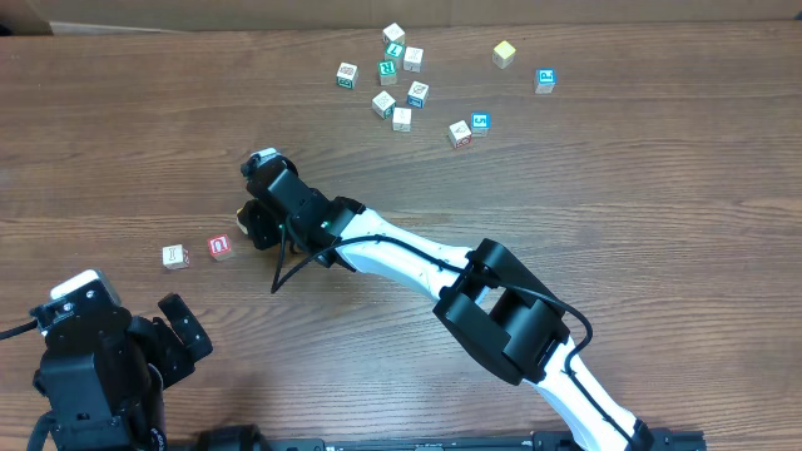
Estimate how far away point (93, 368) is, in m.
0.38
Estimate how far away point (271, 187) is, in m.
0.68
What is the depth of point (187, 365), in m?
0.54
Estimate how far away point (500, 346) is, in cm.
53.4
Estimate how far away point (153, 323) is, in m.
0.51
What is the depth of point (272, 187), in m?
0.68
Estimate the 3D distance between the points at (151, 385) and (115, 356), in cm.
7.9
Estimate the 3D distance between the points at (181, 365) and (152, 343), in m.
0.04
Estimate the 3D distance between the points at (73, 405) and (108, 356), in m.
0.04
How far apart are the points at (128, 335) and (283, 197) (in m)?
0.31
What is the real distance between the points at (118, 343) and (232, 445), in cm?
32.9
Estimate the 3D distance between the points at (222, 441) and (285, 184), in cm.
31.7
